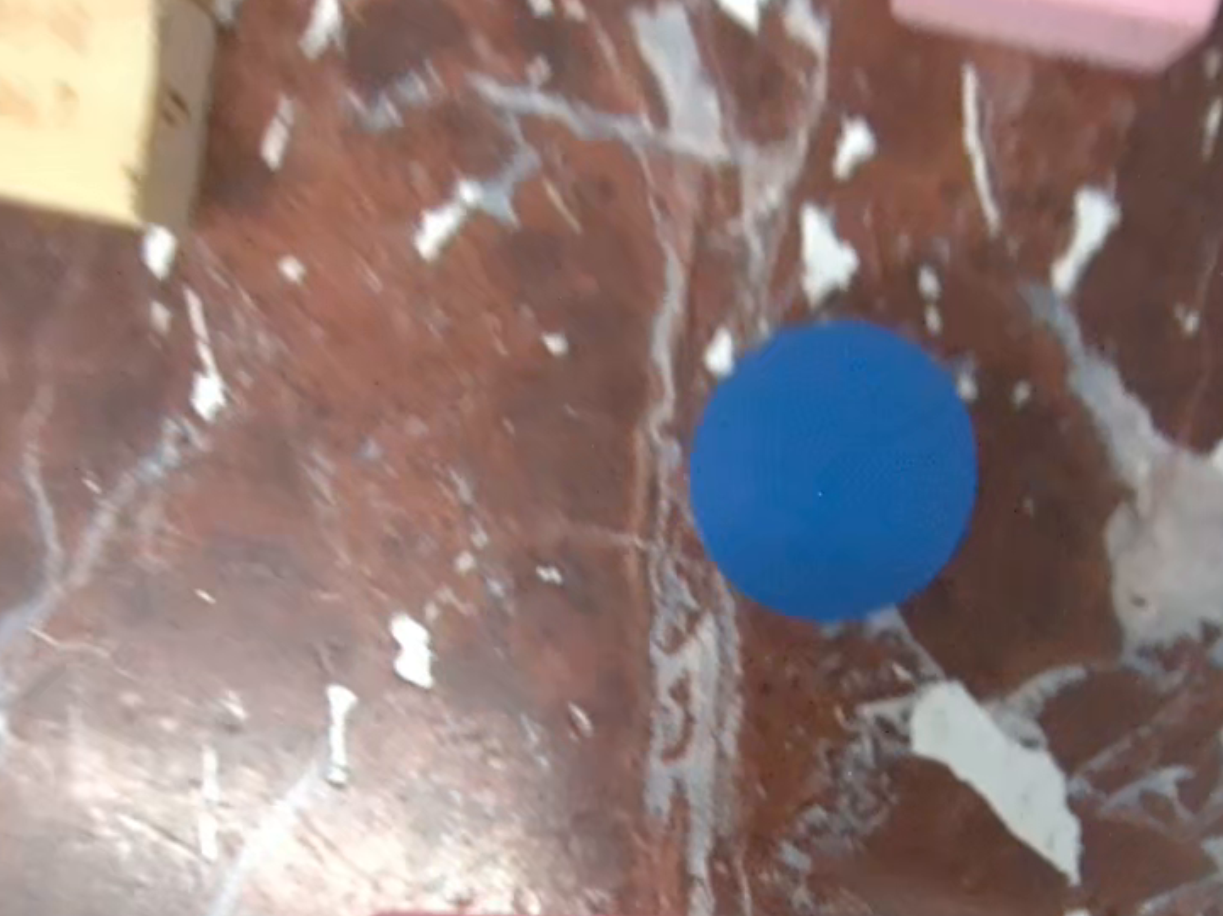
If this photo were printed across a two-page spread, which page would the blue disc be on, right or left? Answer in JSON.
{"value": "right"}
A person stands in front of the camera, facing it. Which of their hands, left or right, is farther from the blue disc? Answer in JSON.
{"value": "right"}
